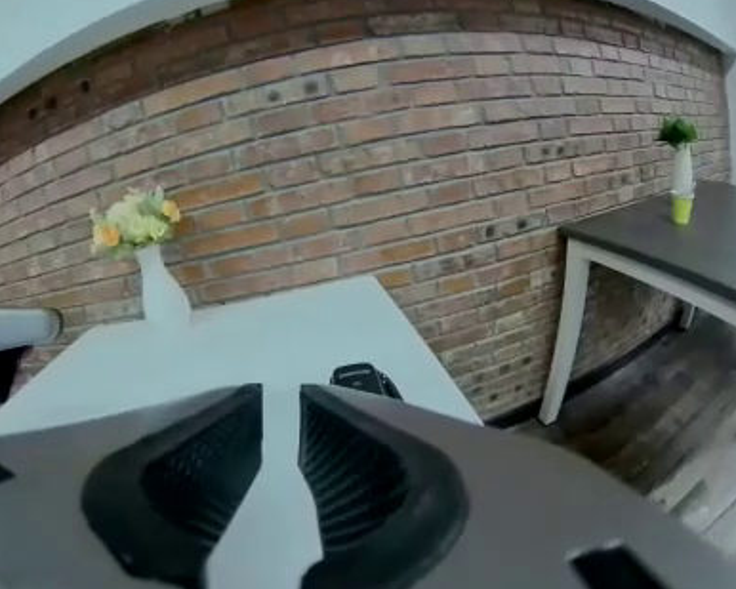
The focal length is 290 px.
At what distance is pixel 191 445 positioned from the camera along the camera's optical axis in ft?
0.218

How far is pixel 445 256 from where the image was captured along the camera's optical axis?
0.720m

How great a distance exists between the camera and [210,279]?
1.981ft

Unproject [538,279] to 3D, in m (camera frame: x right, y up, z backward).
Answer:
(0.496, 0.029, -0.828)

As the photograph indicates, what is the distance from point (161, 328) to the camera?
51.6cm

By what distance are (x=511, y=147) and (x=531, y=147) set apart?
0.209 feet

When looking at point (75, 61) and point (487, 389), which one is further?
point (487, 389)

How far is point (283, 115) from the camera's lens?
499 millimetres

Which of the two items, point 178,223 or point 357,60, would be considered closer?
point 357,60

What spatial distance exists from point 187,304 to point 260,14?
0.657 meters

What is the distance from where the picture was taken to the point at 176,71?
15.46 inches

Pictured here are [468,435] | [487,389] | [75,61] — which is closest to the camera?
[468,435]

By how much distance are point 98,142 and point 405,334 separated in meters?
0.762

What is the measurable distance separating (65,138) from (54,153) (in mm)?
54

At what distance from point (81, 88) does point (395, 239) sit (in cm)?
83.7

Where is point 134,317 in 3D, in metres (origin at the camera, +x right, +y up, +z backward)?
(-0.585, -0.086, -0.591)

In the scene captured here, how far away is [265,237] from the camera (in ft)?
1.956

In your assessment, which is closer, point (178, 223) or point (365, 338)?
point (365, 338)

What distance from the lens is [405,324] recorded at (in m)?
0.495

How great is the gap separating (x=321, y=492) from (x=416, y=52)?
735 millimetres

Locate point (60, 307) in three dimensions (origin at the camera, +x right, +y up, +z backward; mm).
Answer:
(-830, -87, -522)

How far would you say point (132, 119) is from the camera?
1.331 ft

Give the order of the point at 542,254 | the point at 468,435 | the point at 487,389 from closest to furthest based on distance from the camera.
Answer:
the point at 468,435, the point at 542,254, the point at 487,389
